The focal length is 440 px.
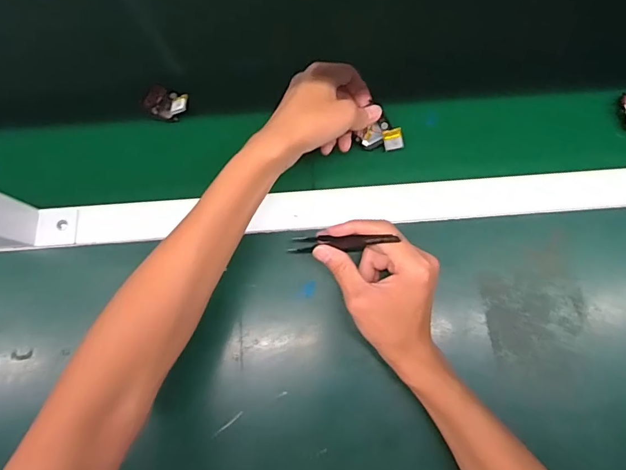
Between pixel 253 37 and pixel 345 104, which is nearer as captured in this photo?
pixel 345 104

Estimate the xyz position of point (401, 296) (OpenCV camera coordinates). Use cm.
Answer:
(7.2, 4.9, 35.5)

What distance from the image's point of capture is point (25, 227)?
1.494 feet

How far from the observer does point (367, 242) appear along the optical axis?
373 mm

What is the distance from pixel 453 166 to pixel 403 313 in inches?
7.69

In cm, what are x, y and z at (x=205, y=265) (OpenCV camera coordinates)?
(-8.1, 2.2, 34.0)

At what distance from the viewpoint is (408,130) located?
465 mm

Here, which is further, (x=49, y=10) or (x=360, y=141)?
(x=49, y=10)

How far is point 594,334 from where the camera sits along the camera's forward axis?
414 millimetres

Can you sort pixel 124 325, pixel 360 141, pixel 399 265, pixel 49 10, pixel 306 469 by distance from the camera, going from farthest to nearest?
pixel 49 10 → pixel 360 141 → pixel 306 469 → pixel 399 265 → pixel 124 325

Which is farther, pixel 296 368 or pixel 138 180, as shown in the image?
pixel 138 180

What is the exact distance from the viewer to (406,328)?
1.179 feet

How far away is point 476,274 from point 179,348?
288 millimetres

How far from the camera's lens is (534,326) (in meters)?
0.42

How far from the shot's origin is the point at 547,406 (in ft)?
1.34

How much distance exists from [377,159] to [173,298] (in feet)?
0.84

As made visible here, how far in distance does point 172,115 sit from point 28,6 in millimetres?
258

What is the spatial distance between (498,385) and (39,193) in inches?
19.25

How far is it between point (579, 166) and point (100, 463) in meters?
0.51

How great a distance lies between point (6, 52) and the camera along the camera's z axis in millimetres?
549

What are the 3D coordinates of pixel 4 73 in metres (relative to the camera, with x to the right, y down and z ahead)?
(-0.381, -0.201, 0.555)

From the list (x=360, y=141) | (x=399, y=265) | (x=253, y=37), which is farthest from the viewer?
(x=253, y=37)

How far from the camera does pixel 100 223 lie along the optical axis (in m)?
0.46
